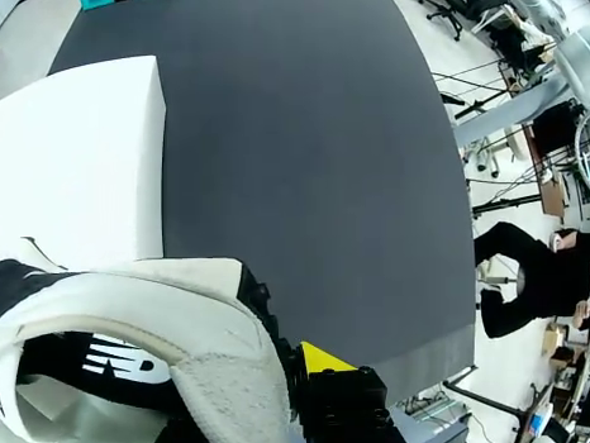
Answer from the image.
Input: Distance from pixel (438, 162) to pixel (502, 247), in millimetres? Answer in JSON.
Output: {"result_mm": 1032}
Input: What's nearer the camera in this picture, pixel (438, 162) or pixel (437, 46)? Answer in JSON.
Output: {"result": "pixel (438, 162)"}
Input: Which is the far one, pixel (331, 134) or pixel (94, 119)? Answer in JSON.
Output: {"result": "pixel (331, 134)"}
